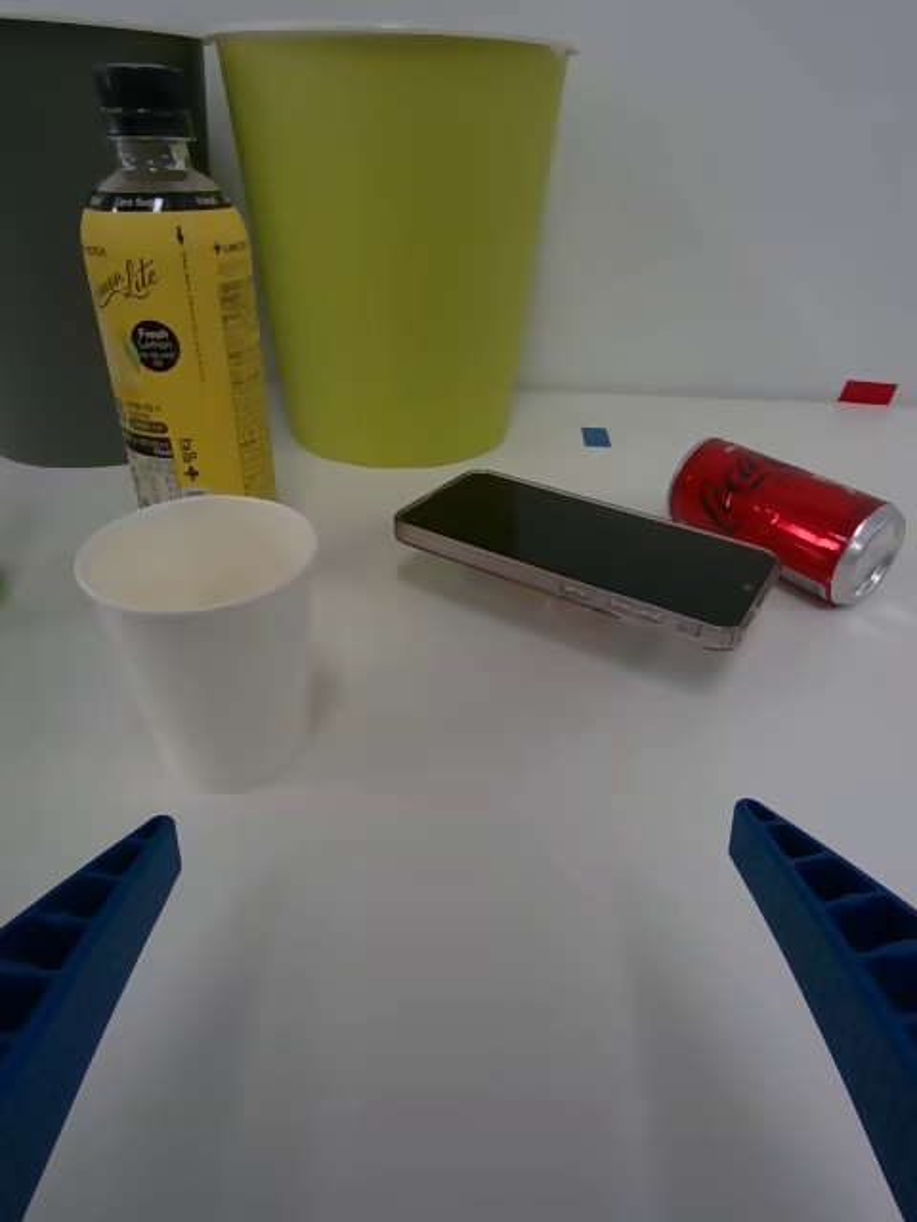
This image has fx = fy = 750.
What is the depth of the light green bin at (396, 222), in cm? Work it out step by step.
Physical span ≈ 22.7 cm
Edge pixels: (382, 465), (391, 30)
Span in pixels = √((391 - 382)² + (465 - 30)²) = 435 px
Distance = focal length · physical span / span in pixels = 750 · 22.7 / 435 = 39.1 cm
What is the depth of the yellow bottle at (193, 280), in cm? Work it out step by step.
Physical span ≈ 6.0 cm
Edge pixels: (93, 292), (250, 274)
Span in pixels = √((250 - 93)² + (292 - 274)²) = 158 px
Distance = focal length · physical span / span in pixels = 750 · 6.0 / 158 = 28.5 cm
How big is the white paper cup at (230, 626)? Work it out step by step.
Physical span ≈ 9.5 cm
Edge pixels: (170, 503), (292, 753)
Span in pixels = √((292 - 170)² + (753 - 503)²) = 278 px
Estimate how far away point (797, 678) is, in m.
0.318
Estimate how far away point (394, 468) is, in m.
0.490
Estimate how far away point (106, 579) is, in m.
0.227
